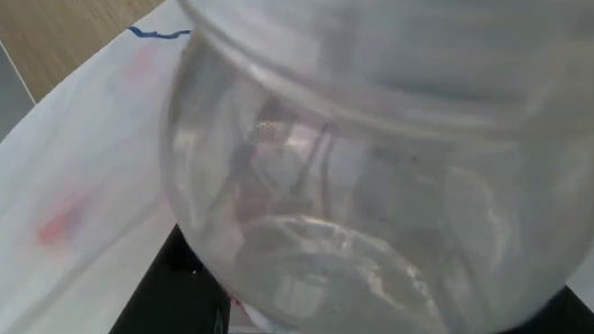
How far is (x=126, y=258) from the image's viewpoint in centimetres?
14.3

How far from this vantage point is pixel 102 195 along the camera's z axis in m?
0.142

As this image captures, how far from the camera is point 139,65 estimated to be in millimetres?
138

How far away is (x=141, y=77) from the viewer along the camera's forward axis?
138 millimetres

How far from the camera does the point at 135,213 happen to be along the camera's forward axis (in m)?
0.144

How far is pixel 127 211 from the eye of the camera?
0.470 ft
